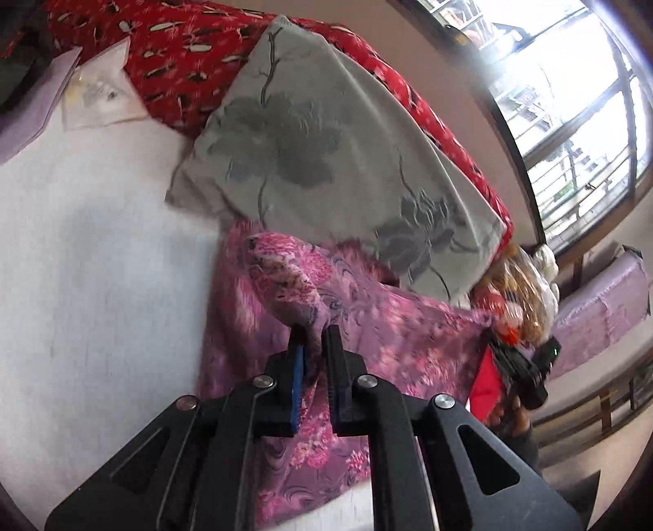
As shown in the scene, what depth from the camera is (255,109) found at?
0.815 ft

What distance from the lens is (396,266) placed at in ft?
1.287

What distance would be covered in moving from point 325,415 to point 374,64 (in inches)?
16.44

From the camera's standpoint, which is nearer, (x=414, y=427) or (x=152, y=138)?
(x=414, y=427)

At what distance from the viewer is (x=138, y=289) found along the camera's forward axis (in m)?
0.173

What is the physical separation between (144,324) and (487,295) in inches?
39.96

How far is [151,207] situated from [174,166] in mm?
91

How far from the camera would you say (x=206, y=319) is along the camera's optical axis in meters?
0.207

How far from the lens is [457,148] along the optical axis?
1.222ft

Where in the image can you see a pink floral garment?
(367, 327)

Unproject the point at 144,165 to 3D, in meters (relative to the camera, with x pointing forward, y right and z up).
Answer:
(0.241, -0.215, 0.126)

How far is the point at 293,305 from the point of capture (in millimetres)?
119

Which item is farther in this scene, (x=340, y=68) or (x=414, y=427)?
(x=340, y=68)

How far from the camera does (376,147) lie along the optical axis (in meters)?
0.292

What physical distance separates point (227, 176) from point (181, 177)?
0.192 feet

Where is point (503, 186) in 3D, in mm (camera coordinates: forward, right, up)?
(631, 615, 263)

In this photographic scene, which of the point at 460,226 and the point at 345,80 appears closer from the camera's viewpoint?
the point at 345,80

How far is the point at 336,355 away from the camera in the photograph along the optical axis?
0.096 metres
